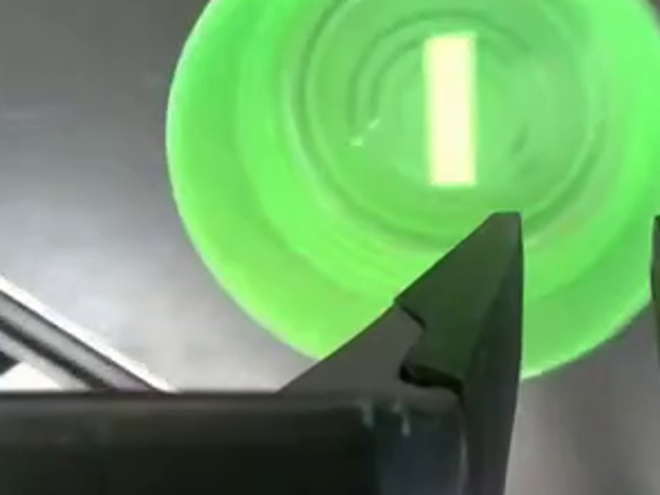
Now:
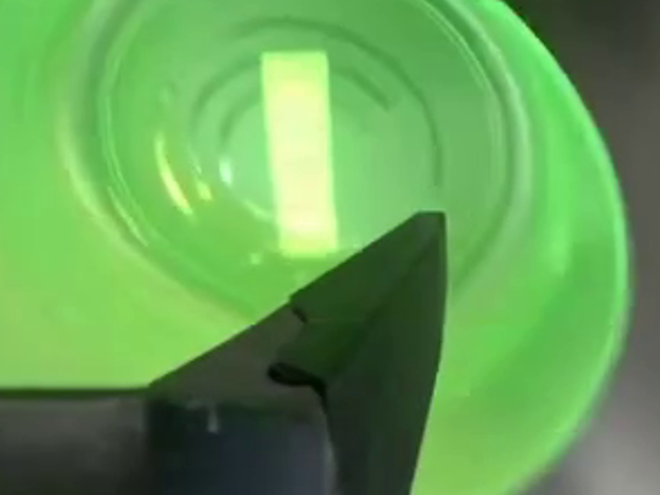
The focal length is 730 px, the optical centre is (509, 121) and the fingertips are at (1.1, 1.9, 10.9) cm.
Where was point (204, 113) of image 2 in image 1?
[381, 84]
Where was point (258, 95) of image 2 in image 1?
[419, 67]
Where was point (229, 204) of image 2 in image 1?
[398, 157]
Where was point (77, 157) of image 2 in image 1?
[295, 123]
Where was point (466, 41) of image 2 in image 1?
[571, 29]
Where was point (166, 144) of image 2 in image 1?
[355, 109]
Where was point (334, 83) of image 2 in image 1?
[469, 52]
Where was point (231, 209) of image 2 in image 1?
[400, 160]
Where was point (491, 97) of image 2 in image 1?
[588, 74]
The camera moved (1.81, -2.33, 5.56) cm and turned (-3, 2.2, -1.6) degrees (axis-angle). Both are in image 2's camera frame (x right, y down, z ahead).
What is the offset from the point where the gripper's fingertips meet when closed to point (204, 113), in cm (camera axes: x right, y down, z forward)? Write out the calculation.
Match in image 1: (381, 84)
Lens distortion: small
Corrected for the turn = (381, 84) rotated by (3, -2.2, 1.6) degrees = (353, 41)
Shift in x = 353 - 204 = 149 px
Pixels from centre = 353 - 509 = -156 px
Depth = (focal length · move right - pixels from centre · move ahead) / shift = (730 · 1.81 - (-156) · 5.56) / 149 = (1321.3 - (-867.36)) / 149 = 2188.66 / 149 = 14.7 cm
Right of the camera = (x - centre x) · depth / focal length = (204 - 509) · 14.7 / 730 = -6.1 cm
Down from the camera = (y - centre y) · depth / focal length = (113 - 121) · 14.7 / 730 = -0.2 cm
Offset = (right, down, depth) - fingertips = (-6.1, -0.2, 14.7) - (1.1, 1.9, 10.9) = (-7.2, -2.1, 3.8) cm
Between the fingers? no
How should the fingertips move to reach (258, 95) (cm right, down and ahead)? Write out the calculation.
Match in image 1: (419, 67)
Lens distortion: small
Corrected for the turn = (419, 67) rotated by (3, -2.2, 1.6) degrees = (392, 25)
Shift in x = 392 - 258 = 134 px
Pixels from centre = 392 - 509 = -117 px
Depth = (focal length · move right - pixels from centre · move ahead) / shift = (730 · 1.81 - (-117) · 5.56) / 134 = (1321.3 - (-650.52)) / 134 = 1971.82 / 134 = 14.7 cm
Right of the camera = (x - centre x) · depth / focal length = (258 - 509) · 14.7 / 730 = -5.1 cm
Down from the camera = (y - centre y) · depth / focal length = (95 - 121) · 14.7 / 730 = -0.5 cm
Offset = (right, down, depth) - fingertips = (-5.1, -0.5, 14.7) - (1.1, 1.9, 10.9) = (-6.2, -2.4, 3.8) cm
Between the fingers? no
